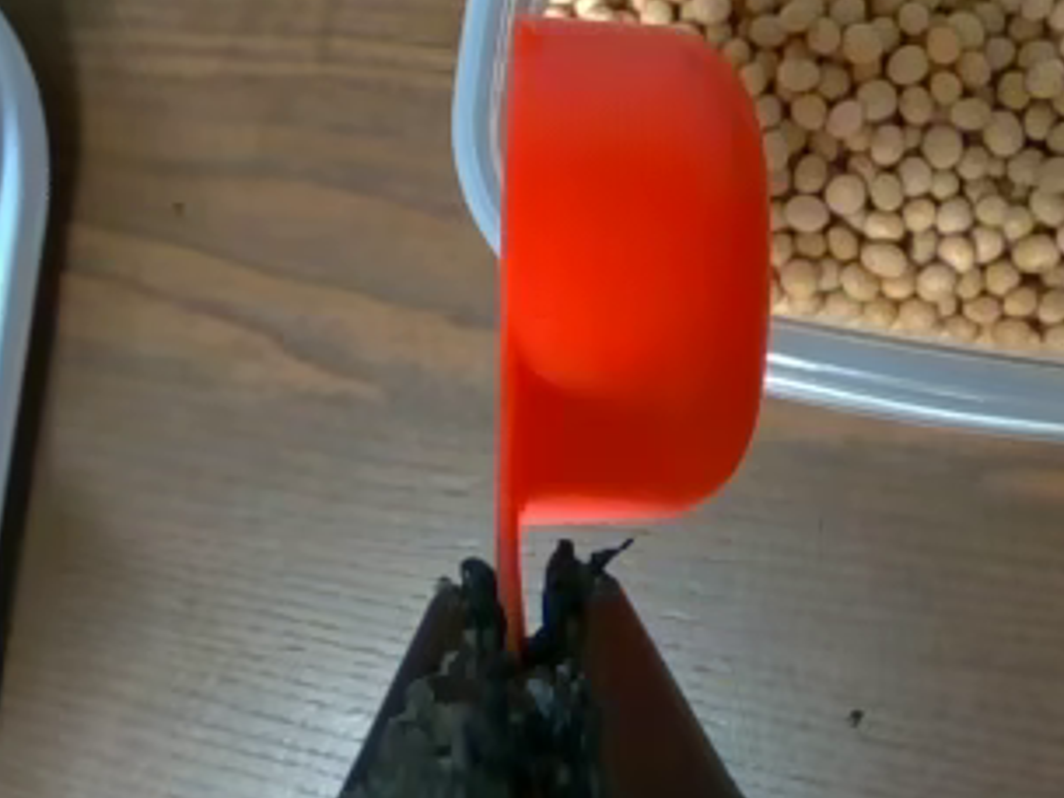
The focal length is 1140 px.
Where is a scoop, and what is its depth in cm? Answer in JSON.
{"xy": [635, 222], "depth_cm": 9.5}
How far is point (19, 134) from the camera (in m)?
0.295
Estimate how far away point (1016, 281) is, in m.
0.196
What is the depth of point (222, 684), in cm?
28.7
